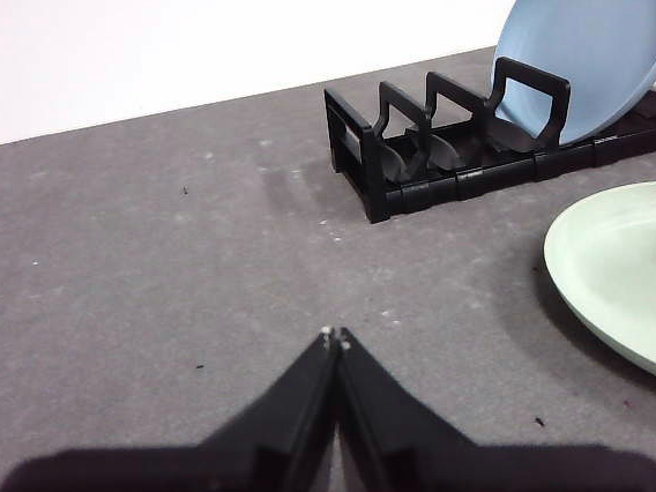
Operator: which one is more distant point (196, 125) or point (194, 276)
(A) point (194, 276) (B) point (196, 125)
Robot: (B) point (196, 125)
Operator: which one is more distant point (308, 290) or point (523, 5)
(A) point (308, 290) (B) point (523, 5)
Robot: (B) point (523, 5)
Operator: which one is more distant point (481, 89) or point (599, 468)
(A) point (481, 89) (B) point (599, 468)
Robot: (A) point (481, 89)
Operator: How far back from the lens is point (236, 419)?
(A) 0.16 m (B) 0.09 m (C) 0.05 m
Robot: (B) 0.09 m
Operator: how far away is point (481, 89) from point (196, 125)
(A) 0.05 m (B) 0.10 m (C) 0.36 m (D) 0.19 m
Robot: (C) 0.36 m
